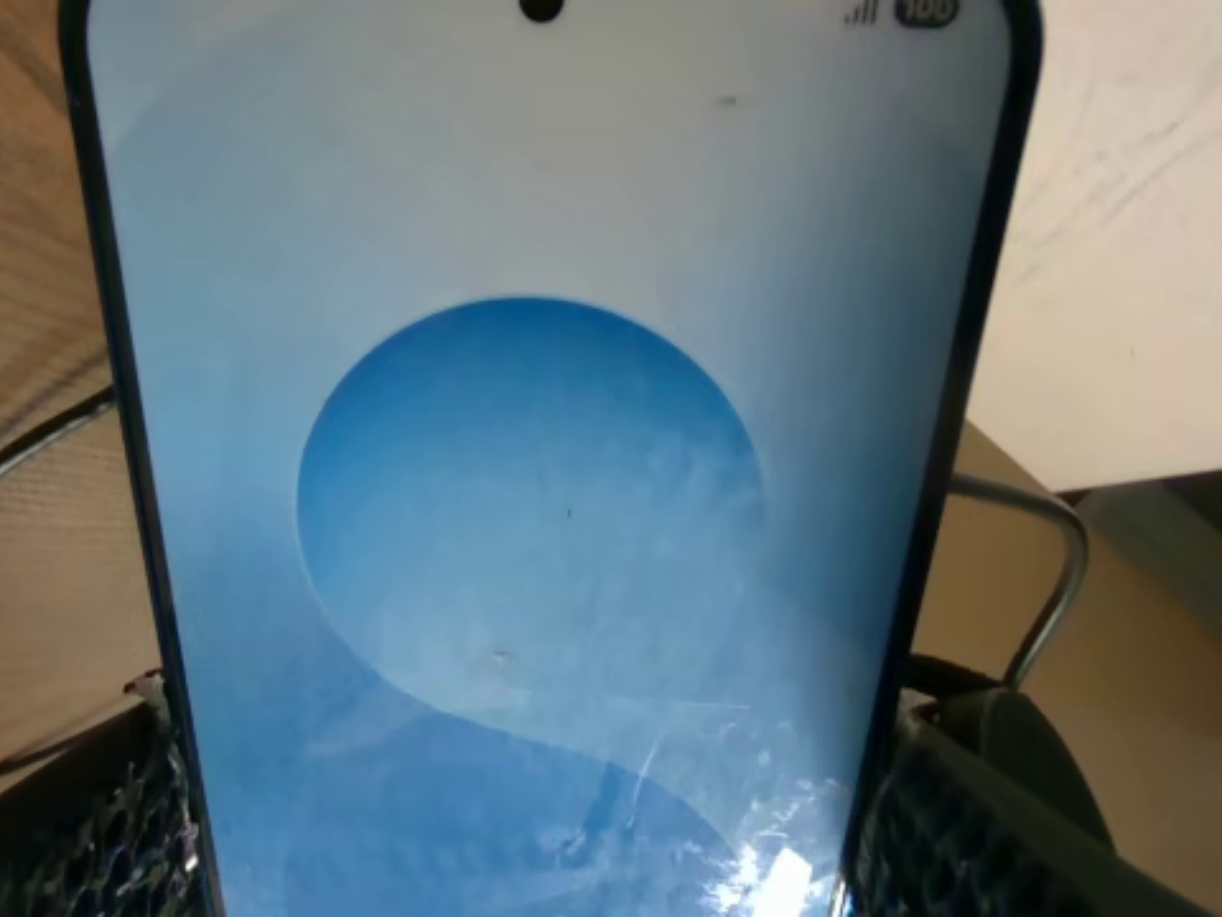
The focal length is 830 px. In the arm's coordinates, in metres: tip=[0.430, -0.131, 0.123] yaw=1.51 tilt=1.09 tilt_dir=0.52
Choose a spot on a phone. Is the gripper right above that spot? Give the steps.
Phone: pixel (533, 510)
Where the gripper would land: (529, 751)
Error right in the image ≈ 0.018 m
Error up in the image ≈ 0.023 m
Image right, in the arm's axes = (cos(yaw), sin(yaw)) = (cos(1.51), sin(1.51)) = (0.061, 0.998)
Image up, in the arm's axes = (-sin(yaw), cos(yaw)) = (-0.998, 0.061)
Move = error right × image right + error up × image up = 0.018 × (0.061, 0.998) + 0.023 × (-0.998, 0.061) = (-0.022, 0.019) m
Goal = tip + move = (0.430, -0.131) + (-0.022, 0.019) = (0.408, -0.112) m
Distance to move = √((-0.022)² + 0.019²) = 0.029 m
Lined up (within 0.02 m)? 0.029 ≥ 0.02, so no
